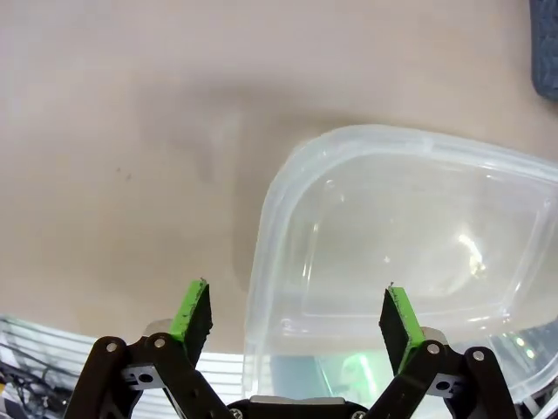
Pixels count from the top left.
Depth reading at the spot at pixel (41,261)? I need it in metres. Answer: About 0.203 m
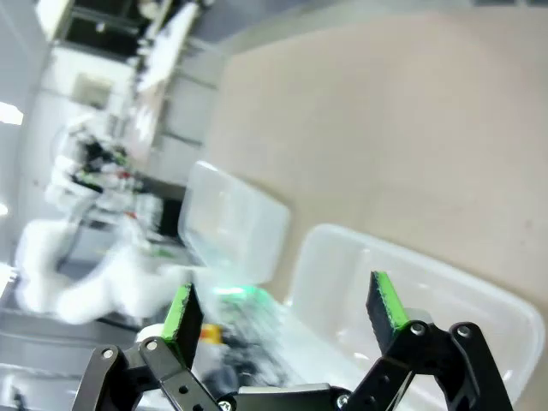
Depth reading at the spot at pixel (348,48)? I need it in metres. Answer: About 0.548 m
